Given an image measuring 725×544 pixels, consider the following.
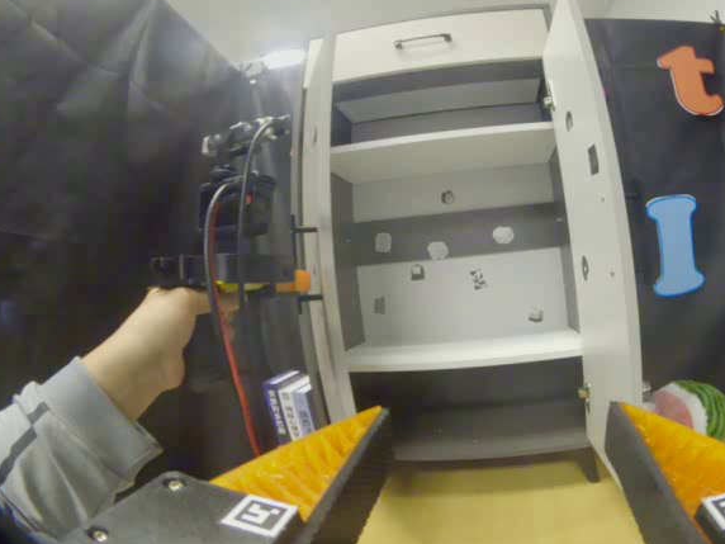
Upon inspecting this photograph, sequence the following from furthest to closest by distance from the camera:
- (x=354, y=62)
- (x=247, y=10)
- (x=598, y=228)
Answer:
1. (x=247, y=10)
2. (x=354, y=62)
3. (x=598, y=228)

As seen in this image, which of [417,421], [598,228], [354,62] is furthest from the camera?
[417,421]

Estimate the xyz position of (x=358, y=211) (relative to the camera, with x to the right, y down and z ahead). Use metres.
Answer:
(-0.016, -0.183, 1.091)

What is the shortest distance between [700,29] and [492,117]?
34.29 inches

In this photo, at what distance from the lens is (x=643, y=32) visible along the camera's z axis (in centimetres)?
84.0

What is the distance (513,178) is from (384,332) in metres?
0.57

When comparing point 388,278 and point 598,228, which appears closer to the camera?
point 598,228

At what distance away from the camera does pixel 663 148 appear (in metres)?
0.84

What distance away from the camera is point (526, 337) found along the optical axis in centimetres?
85.3

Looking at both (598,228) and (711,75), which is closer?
(598,228)

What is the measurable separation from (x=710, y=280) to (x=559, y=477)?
29.17 inches

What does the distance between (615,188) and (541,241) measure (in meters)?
0.57

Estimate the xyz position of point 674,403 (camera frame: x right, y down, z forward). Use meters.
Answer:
(0.684, 0.376, 0.690)

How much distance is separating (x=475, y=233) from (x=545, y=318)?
303mm

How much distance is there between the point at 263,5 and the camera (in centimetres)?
193.1

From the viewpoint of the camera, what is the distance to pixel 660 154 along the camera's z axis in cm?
84.7

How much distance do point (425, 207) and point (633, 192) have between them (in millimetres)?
573

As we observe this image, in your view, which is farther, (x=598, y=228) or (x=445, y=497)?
(x=445, y=497)

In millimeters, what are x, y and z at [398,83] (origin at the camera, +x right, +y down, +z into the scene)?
(52, -449, 777)

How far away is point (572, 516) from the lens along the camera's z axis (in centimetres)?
56.8

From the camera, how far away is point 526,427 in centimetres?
82.2

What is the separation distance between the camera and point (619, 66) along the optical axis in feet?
2.90

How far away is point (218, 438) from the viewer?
42.06 inches
